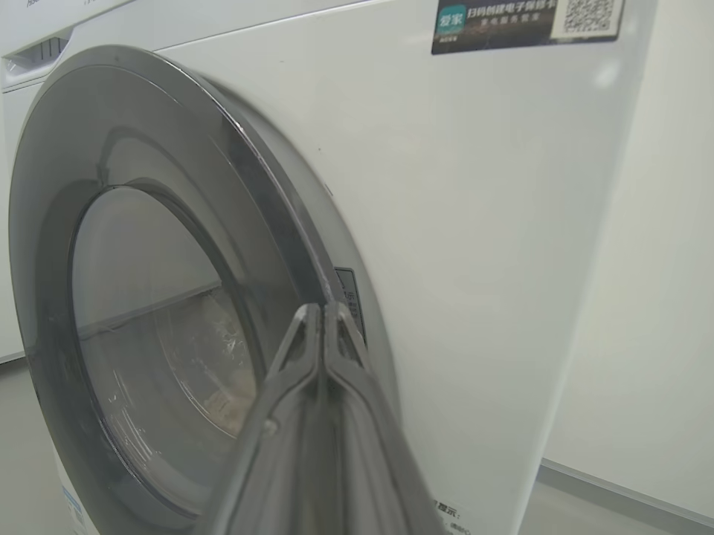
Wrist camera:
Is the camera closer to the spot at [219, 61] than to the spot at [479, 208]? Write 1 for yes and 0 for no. 0
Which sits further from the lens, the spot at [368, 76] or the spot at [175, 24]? The spot at [175, 24]
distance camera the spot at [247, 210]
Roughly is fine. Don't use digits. One hundred thirty-five millimetres
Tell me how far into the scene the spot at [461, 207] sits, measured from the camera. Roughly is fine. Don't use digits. One hundred thirty millimetres
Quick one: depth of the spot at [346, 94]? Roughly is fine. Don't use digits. One hundred thirty-seven millimetres
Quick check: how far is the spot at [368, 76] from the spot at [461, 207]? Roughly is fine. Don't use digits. Fifty-eight millimetres
